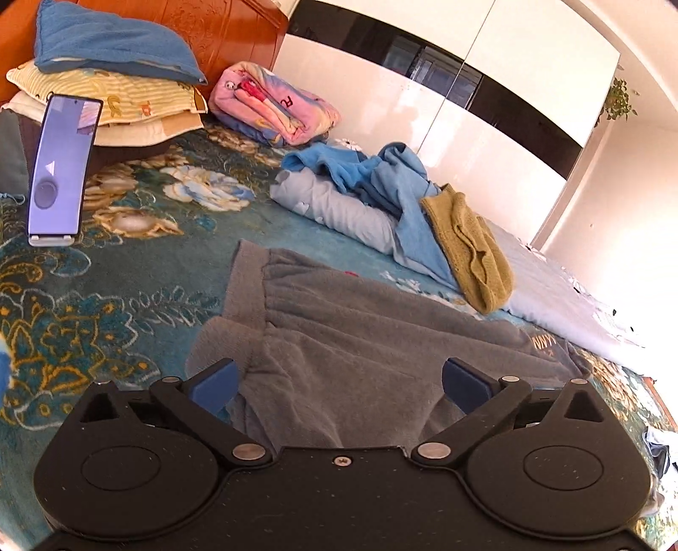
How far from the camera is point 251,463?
0.055 meters

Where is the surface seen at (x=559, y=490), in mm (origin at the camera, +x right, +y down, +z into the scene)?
(41, 40, 40)

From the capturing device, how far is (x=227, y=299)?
0.291 metres

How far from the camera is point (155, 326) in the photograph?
241mm

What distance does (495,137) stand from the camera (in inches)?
65.67

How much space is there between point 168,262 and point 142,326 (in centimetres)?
11.1

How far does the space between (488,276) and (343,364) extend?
44.7 cm

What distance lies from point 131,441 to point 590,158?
4.224m

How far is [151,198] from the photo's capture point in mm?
424

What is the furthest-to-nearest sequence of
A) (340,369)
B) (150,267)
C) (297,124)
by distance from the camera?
1. (297,124)
2. (150,267)
3. (340,369)

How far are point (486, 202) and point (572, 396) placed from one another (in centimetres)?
207.8

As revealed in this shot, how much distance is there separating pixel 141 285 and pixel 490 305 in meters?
0.566

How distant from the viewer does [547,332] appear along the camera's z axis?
0.649 metres

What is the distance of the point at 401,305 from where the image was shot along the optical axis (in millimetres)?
407

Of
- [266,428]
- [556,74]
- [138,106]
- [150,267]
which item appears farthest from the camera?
[556,74]

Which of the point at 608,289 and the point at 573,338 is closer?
the point at 573,338

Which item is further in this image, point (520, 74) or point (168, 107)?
point (520, 74)

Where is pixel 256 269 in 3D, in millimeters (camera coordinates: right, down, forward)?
(-96, -15, 337)

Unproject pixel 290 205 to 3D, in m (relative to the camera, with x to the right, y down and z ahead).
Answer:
(-0.100, -0.144, 0.574)

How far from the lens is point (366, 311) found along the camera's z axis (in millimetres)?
368

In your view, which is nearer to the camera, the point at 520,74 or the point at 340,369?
the point at 340,369

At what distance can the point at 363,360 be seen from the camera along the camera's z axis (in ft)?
0.914

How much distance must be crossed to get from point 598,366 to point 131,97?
1191 millimetres
